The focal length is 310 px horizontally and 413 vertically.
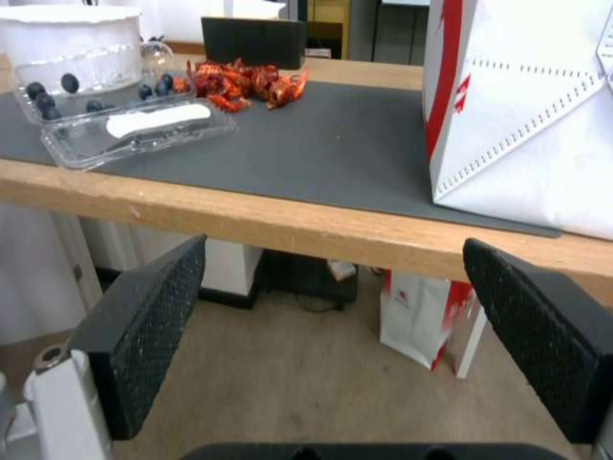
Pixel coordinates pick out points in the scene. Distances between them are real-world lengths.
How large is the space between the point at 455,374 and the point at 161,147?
1.16m

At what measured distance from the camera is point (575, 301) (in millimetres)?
79

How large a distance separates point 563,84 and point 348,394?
0.98 m

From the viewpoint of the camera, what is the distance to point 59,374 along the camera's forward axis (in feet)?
0.20

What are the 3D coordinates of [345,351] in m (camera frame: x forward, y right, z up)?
(1.176, 0.150, -0.340)

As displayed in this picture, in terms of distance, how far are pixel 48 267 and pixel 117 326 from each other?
1.33m

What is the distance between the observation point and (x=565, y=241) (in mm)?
261

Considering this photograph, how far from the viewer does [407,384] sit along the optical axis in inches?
43.18

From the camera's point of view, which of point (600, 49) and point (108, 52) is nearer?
point (600, 49)

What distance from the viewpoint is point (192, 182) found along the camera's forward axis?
31.8 centimetres

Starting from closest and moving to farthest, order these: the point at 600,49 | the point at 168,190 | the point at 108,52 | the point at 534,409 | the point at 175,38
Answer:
the point at 600,49, the point at 168,190, the point at 108,52, the point at 175,38, the point at 534,409

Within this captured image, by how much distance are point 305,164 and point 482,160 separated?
17.9cm

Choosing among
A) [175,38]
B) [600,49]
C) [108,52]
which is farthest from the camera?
[175,38]

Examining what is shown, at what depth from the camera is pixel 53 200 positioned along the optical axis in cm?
31.3

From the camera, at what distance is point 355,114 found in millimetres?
494

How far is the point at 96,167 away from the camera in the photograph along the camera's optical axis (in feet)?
1.10

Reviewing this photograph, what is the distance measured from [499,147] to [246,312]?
3.768ft

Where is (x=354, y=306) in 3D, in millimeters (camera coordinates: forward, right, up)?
(1319, 206, -240)

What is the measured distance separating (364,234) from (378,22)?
2.70 m

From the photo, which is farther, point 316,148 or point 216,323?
point 216,323

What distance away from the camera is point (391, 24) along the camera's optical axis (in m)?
2.54

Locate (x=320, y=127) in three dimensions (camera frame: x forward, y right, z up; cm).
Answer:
(44.2, 2.0, 11.3)
